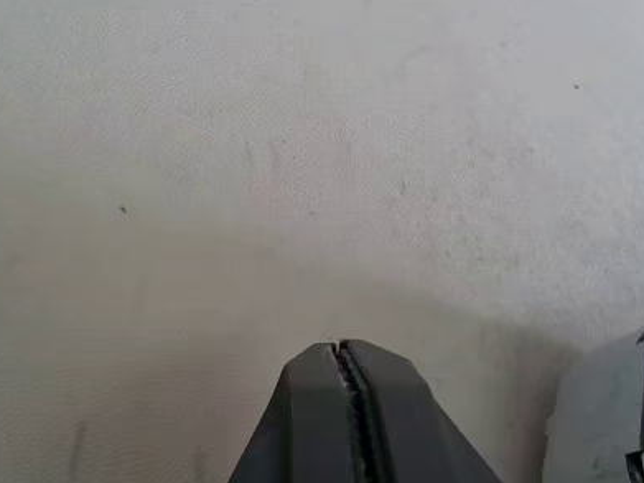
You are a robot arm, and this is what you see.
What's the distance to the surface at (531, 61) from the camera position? 8.9in
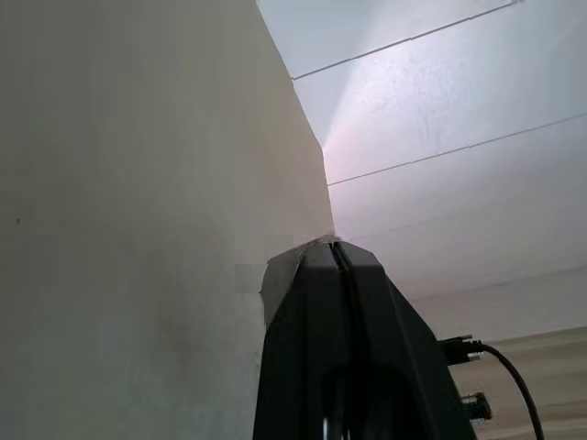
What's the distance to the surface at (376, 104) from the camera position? 29.3in
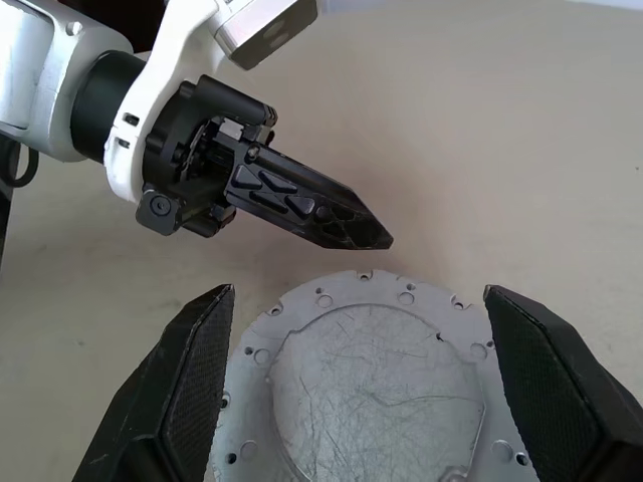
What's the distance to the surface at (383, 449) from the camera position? 4.1in
